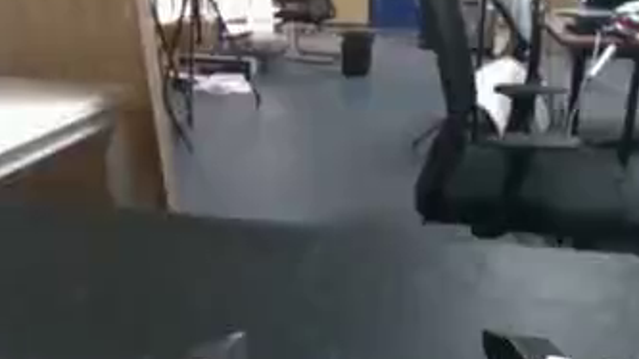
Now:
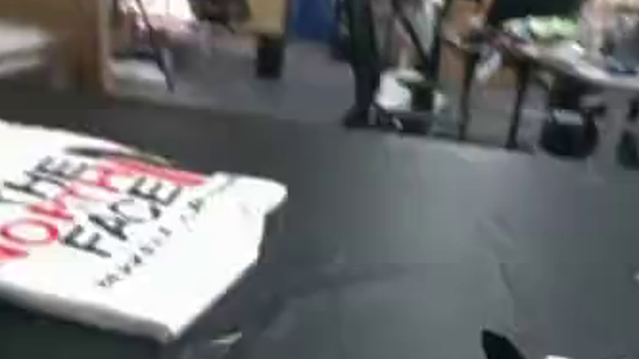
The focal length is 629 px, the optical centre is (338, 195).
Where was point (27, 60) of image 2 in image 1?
[78, 132]
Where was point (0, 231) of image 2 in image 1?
out of view
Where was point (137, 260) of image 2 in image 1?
out of view
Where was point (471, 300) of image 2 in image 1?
out of view
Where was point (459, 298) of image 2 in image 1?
out of view
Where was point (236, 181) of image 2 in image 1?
out of view
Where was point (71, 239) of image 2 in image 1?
out of view
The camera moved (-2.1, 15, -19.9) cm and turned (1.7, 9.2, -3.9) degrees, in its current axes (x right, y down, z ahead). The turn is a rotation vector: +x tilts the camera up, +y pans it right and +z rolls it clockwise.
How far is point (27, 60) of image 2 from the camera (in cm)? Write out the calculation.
Match in image 1: (78, 132)
Lens distortion: small
Without the rotation = (78, 132) rotated by (-1.7, -9.2, 3.9) degrees = (-44, 124)
Parallax in x = -44 - 27 = -71 px
Pixels from centre = -44 - 338 = -382 px
Depth = (focal length * move right - pixels from centre * move ahead) / parallax = (629 * (-2.1) - (-382) * (-19.9)) / (-71) = (-1320.9 - 7601.8) / (-71) = -8922.7 / (-71) = 125.7 cm
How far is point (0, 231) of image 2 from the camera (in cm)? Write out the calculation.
Match in image 1: out of view, so can't triangulate
Estimated depth ~ 37.7 cm
